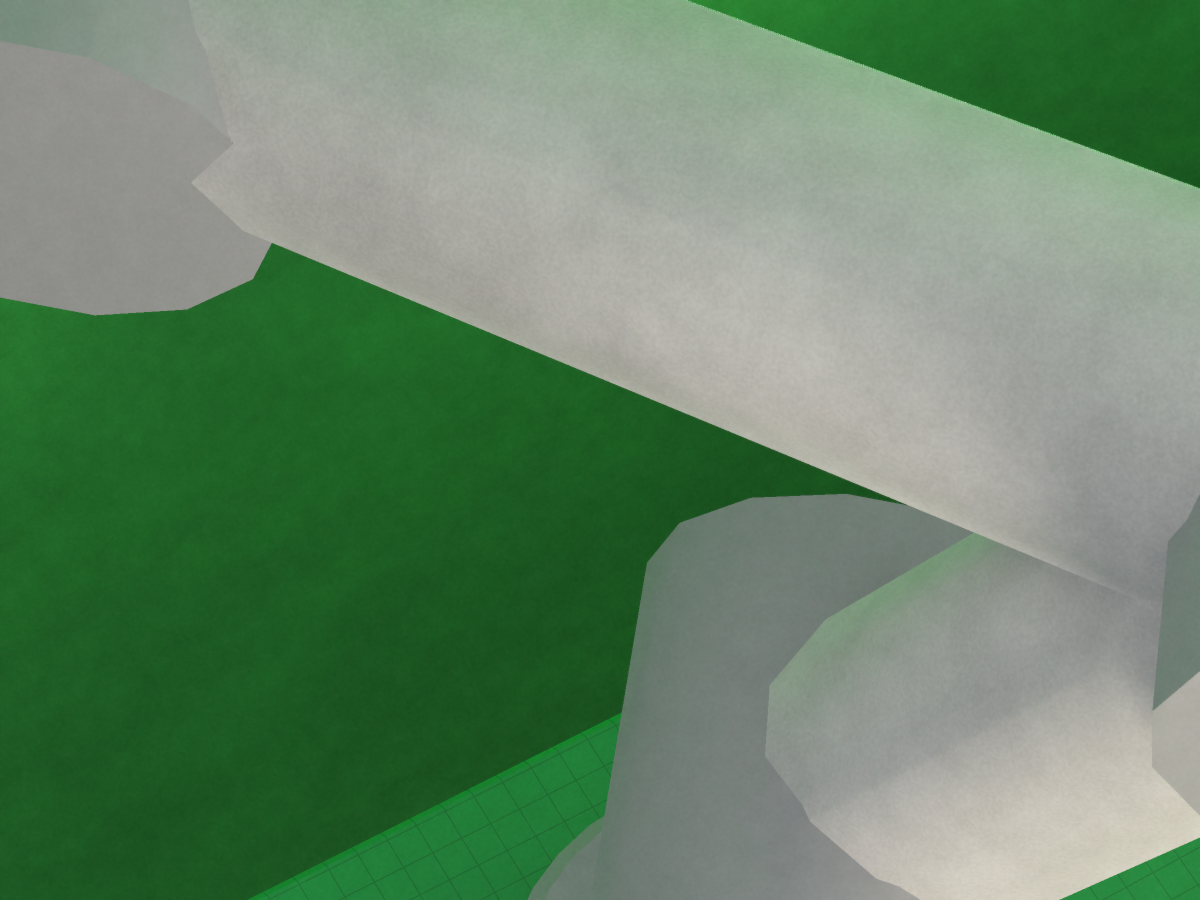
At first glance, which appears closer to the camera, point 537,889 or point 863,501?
point 863,501

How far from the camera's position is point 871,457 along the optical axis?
67.3 centimetres

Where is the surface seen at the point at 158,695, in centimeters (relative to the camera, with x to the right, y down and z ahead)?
(-15.0, 8.4, 131.7)

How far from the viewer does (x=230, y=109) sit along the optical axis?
71.1 cm

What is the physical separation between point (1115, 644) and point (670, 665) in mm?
136

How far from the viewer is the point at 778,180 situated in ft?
2.194

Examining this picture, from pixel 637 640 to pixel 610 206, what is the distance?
15.8 cm

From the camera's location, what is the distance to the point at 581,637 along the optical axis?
1.487 meters

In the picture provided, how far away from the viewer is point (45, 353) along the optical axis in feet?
3.554

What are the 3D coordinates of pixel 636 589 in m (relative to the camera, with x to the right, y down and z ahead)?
(0.014, 0.053, 1.476)

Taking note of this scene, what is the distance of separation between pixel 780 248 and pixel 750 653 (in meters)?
0.132

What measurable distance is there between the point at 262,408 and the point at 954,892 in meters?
0.483

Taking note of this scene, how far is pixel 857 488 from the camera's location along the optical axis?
4.970 ft

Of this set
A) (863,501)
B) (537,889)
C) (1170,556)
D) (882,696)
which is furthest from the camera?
(537,889)

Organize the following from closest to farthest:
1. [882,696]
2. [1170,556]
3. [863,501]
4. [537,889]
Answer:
1. [1170,556]
2. [882,696]
3. [863,501]
4. [537,889]

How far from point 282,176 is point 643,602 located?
15.1cm

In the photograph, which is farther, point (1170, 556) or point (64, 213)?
point (64, 213)

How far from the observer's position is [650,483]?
139.7 centimetres

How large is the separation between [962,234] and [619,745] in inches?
7.26

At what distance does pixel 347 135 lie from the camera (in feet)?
2.298

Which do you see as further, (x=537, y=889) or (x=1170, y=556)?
(x=537, y=889)

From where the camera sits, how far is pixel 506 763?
155.7 cm

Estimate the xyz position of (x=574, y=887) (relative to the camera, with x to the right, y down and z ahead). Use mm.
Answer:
(-6, 103, 909)
